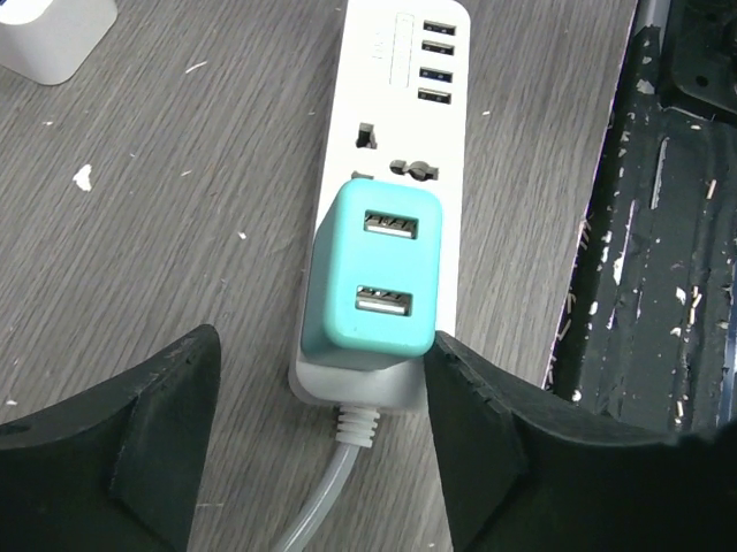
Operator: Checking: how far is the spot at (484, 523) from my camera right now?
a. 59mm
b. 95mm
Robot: b
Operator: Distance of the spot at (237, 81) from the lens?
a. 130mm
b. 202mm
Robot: b
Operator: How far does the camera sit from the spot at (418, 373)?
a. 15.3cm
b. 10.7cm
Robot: a
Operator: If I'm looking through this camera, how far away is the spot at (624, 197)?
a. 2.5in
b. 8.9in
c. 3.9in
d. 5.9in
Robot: b
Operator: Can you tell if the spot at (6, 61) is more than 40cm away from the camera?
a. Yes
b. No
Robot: b
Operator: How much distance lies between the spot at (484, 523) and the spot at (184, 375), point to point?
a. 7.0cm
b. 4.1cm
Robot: a
